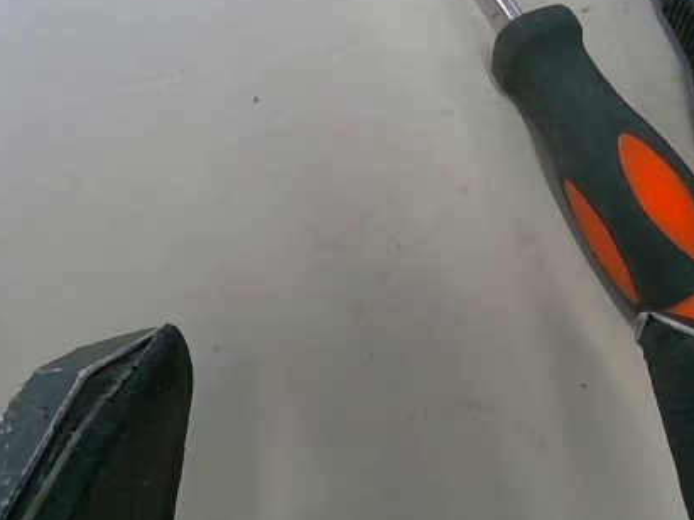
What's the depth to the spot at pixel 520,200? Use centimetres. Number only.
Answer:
16.4
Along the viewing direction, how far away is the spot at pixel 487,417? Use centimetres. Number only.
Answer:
14.2
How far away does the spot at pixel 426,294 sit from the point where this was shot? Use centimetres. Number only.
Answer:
15.6
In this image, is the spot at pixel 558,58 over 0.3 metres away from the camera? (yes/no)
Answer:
no
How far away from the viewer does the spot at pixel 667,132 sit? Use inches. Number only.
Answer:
6.6
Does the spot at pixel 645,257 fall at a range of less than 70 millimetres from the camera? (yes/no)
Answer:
no
